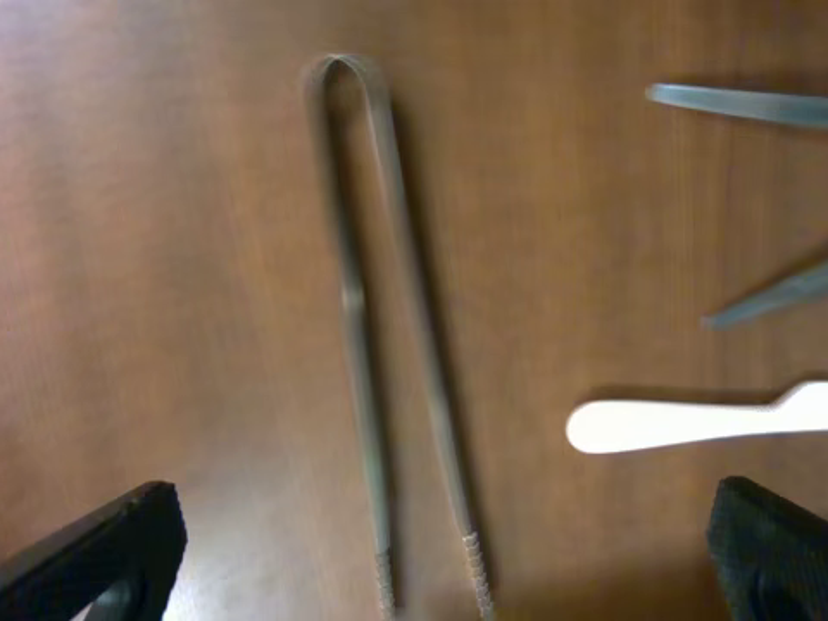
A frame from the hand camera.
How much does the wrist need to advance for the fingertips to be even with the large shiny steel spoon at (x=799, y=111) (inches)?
roughly 6.2 in
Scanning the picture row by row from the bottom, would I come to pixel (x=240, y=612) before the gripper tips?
yes
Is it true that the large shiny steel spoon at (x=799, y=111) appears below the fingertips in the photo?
no
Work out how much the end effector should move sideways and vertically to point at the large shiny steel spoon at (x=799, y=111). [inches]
right by 5.4 in and up by 1.9 in
